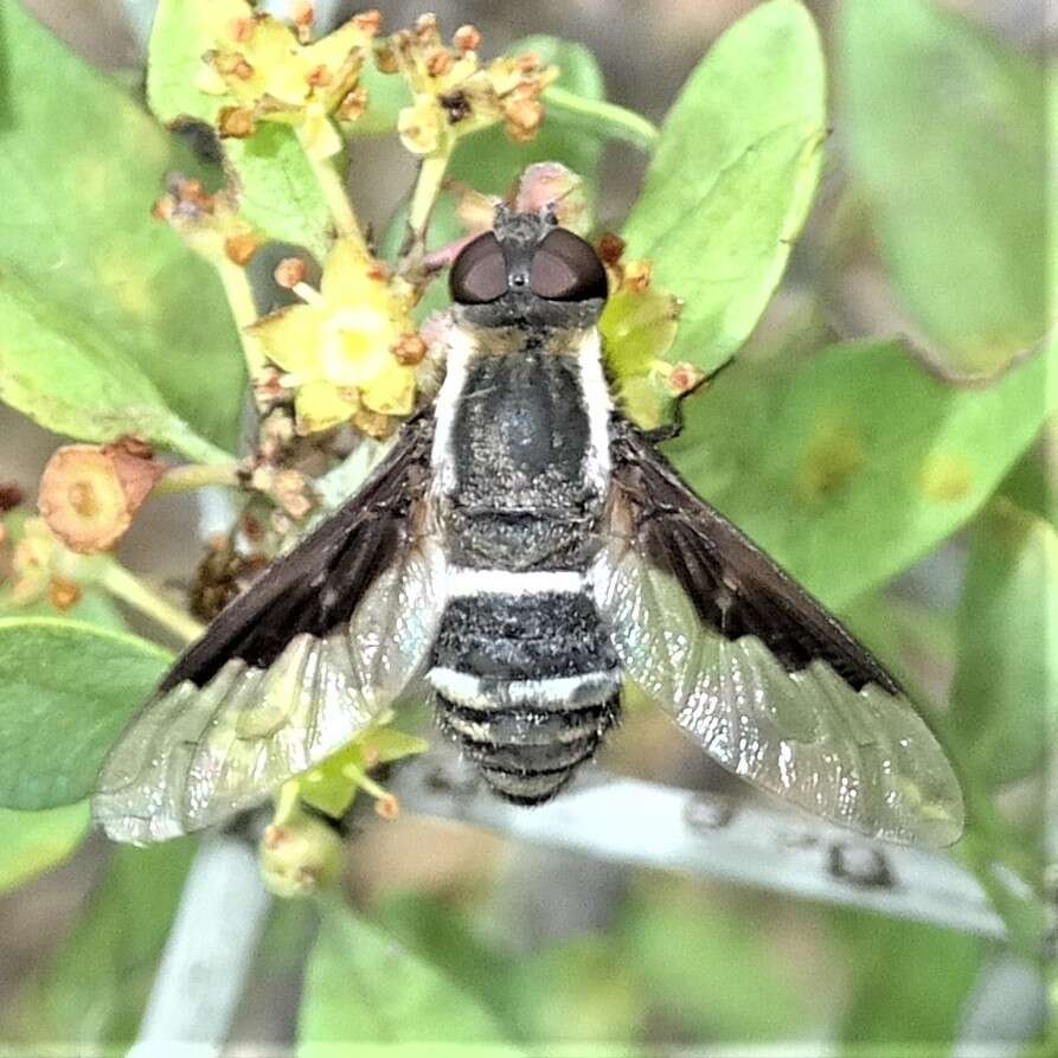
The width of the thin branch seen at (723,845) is 2 mm.
